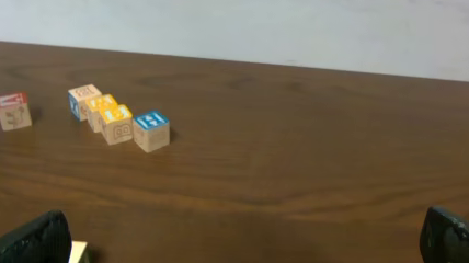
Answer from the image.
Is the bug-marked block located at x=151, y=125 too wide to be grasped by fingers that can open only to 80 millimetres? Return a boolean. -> False
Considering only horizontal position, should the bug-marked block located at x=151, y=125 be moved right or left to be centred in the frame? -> Right.
